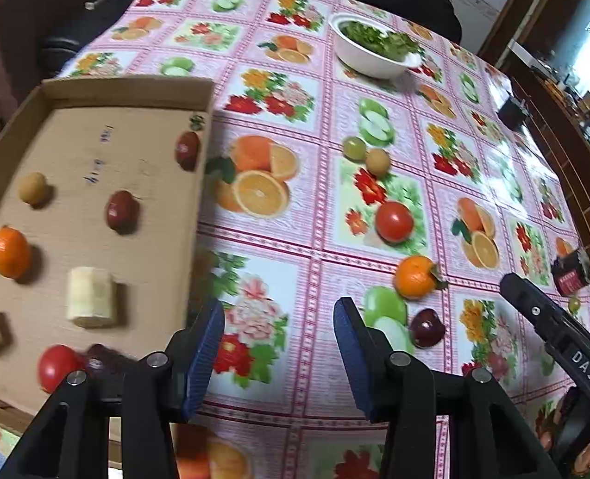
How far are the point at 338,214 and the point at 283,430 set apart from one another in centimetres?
17.0

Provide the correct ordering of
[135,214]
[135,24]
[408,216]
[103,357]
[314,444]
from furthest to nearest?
[135,24], [408,216], [135,214], [314,444], [103,357]

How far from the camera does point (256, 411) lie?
0.503 ft

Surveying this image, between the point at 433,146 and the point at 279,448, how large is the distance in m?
0.355

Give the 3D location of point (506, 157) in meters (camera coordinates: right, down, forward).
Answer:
(0.359, -0.133, 0.368)

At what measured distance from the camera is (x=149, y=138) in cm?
22.0

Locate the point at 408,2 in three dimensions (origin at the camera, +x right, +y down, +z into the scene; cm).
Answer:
(60.4, -118.9, 98.8)

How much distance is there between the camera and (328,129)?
283 mm

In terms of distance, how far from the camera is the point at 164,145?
22.1 centimetres

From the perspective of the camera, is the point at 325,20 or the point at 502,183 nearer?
the point at 502,183

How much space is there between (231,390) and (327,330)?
7.6 centimetres

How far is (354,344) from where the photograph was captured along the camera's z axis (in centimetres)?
8.9

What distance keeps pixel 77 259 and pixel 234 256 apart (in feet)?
0.383

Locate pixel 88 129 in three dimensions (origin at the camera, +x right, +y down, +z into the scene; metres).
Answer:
(-0.197, -0.106, 0.207)

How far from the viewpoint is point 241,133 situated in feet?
0.830

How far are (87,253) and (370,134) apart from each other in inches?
11.61

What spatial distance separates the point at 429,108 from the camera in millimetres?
360

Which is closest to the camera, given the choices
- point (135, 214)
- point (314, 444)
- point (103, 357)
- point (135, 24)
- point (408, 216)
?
point (103, 357)

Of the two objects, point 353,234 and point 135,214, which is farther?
point 353,234

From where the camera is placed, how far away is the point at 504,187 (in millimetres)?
330

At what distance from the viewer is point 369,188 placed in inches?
10.20

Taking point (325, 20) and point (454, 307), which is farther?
point (325, 20)

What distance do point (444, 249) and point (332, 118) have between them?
182 mm
